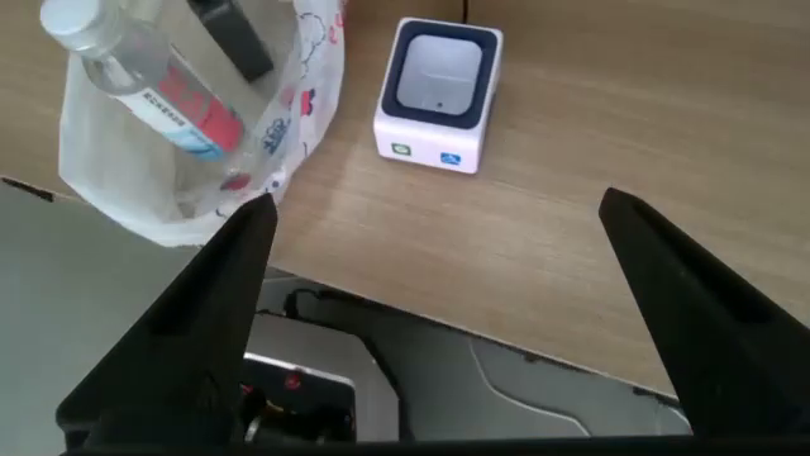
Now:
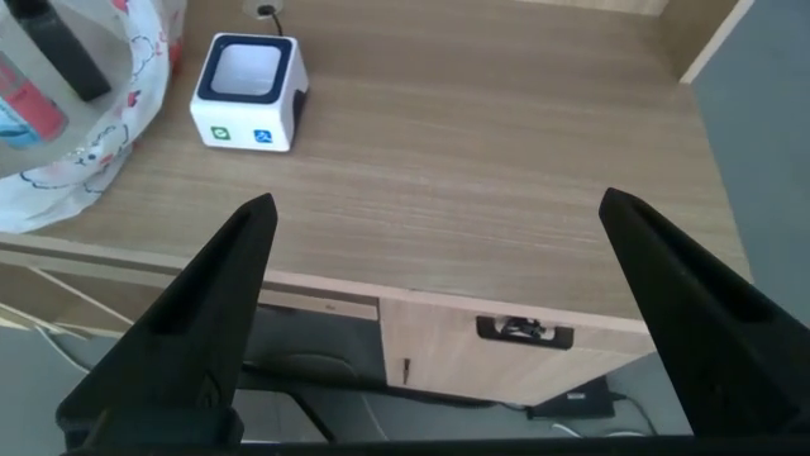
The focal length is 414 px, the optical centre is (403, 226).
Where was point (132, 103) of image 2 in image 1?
[307, 109]
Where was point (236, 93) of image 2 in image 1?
[427, 108]
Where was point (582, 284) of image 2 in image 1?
out of view
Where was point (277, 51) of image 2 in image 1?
[477, 48]
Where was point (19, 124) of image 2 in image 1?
[206, 144]
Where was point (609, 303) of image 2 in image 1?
out of view
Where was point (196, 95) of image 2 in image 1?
[381, 108]
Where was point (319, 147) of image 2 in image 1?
[504, 168]
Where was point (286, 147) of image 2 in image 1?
[473, 170]
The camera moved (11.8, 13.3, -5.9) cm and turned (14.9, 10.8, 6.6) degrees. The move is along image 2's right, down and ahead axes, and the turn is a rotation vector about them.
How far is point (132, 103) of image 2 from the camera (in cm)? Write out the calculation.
Match in image 1: (307, 109)
Lens distortion: small
Corrected for the turn = (307, 109) rotated by (-14.9, -10.8, -6.6) degrees = (218, 232)
Shift in y = 232 - 103 = 129 px
Pixels from centre = 232 - 226 = 6 px
Depth = (focal length × move down - pixels from centre × move ahead) / shift = (414 × 13.3 - 6 × (-5.9)) / 129 = (5506.2 - (-35.4)) / 129 = 5541.6 / 129 = 43.0 cm
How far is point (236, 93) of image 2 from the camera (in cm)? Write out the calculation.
Match in image 1: (427, 108)
Lens distortion: small
Corrected for the turn = (427, 108) rotated by (-14.9, -10.8, -6.6) degrees = (342, 221)
Shift in y = 221 - 93 = 128 px
Pixels from centre = 221 - 226 = -5 px
Depth = (focal length × move down - pixels from centre × move ahead) / shift = (414 × 13.3 - (-5) × (-5.9)) / 128 = (5506.2 - 29.5) / 128 = 5476.7 / 128 = 42.8 cm
